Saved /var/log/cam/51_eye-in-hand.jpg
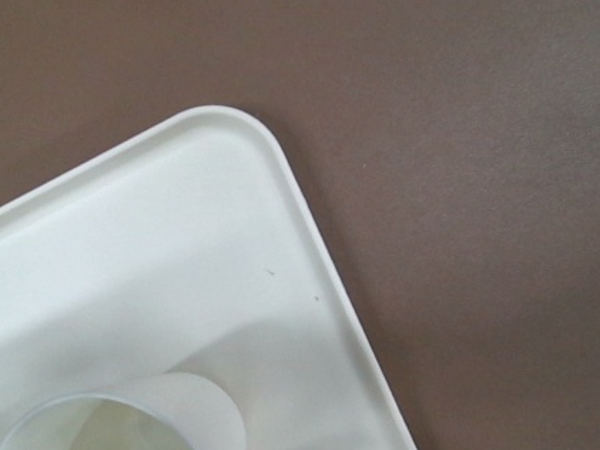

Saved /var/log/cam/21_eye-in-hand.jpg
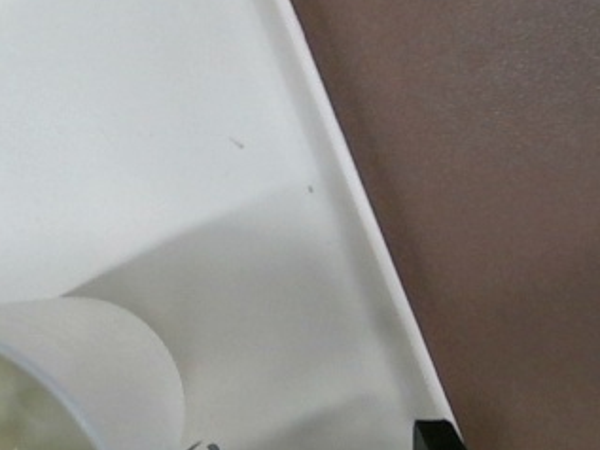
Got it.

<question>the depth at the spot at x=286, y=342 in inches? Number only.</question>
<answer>7.7</answer>
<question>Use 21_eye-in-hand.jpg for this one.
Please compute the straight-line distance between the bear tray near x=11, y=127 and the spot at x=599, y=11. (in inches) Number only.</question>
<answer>6.2</answer>
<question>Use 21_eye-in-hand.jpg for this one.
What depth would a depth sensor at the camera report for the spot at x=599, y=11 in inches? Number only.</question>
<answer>7.4</answer>
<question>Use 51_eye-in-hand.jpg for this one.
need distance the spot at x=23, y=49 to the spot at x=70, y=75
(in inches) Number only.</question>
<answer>1.0</answer>
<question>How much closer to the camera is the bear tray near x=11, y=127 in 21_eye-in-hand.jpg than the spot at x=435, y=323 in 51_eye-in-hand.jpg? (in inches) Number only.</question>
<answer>1.3</answer>
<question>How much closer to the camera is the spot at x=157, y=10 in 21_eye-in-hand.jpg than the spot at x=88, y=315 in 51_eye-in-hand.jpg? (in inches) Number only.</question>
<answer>1.9</answer>
